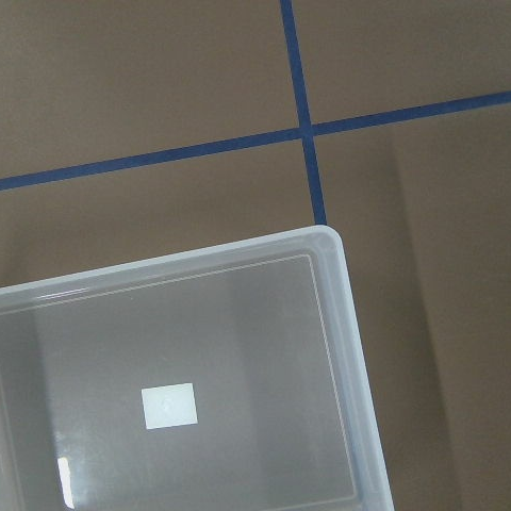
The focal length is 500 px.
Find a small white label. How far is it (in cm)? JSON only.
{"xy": [170, 404], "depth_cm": 42.6}
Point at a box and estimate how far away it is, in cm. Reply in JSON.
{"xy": [194, 380], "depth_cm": 42.6}
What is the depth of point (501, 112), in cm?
41.4
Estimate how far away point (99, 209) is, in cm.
43.3
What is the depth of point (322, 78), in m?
0.423
